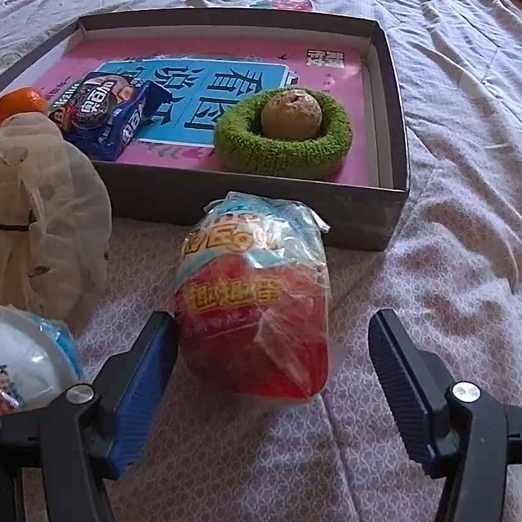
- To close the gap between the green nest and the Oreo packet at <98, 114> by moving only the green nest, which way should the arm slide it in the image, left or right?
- left
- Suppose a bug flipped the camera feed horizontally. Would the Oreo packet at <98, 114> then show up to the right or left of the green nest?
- right
